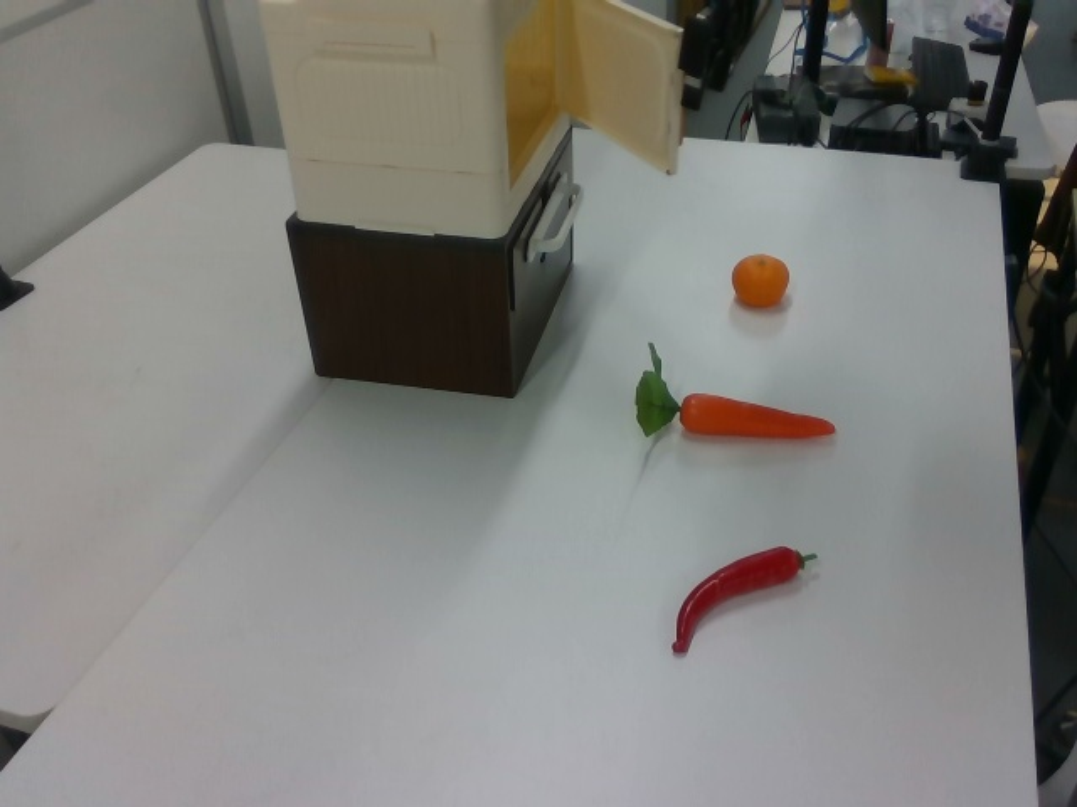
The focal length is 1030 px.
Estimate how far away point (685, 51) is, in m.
1.02
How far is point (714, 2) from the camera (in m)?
1.00
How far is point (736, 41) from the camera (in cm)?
107.4
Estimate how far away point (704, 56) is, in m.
1.01
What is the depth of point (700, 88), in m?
1.06
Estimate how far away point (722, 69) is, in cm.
110.5
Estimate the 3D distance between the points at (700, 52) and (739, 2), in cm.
7.4
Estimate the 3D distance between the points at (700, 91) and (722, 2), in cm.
9.4
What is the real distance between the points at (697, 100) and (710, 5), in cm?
9.6
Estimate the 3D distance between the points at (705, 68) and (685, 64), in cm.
2.1
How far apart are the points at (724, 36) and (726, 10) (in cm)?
2.7
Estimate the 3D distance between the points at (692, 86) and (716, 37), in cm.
5.2
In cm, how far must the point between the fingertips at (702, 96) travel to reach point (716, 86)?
2.8
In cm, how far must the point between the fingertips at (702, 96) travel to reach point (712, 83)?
2.9
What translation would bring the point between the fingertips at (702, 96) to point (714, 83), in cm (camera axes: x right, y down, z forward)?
1.5, -1.9, 1.5
